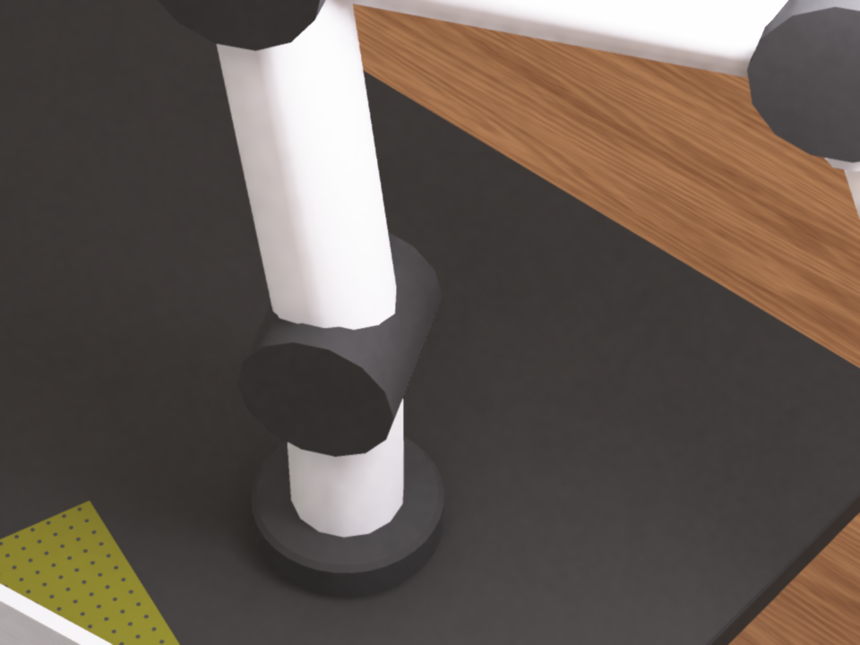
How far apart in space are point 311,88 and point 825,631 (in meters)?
1.457

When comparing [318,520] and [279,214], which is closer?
[279,214]

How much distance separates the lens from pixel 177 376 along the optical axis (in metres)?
1.616

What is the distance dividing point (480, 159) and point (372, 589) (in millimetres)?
462

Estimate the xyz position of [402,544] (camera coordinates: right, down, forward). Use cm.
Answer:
(-1.9, 15.3, 146.1)

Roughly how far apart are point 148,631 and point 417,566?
19.0cm

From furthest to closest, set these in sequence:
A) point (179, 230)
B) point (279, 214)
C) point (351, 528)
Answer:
point (179, 230) > point (351, 528) > point (279, 214)

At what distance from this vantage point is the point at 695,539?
1509mm

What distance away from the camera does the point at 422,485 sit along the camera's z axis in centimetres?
149.7

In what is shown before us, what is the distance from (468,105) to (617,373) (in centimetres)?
152.8

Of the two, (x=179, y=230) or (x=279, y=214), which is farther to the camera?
(x=179, y=230)

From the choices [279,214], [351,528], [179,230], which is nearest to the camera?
[279,214]

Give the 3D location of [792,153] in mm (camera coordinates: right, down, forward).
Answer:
(518, -241, 3032)

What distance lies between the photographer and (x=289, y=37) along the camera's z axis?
113.4 cm

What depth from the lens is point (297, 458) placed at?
1.428 meters

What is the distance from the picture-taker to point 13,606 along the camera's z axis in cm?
131.8

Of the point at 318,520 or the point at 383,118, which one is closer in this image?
the point at 318,520

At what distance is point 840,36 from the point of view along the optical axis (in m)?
1.101

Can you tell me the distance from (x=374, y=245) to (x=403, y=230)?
0.434m

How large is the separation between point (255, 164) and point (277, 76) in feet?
0.251

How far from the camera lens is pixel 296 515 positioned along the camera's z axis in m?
1.478

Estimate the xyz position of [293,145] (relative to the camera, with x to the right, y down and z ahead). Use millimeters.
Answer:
(-78, -101, 1215)

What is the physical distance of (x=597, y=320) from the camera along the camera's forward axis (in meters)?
1.659
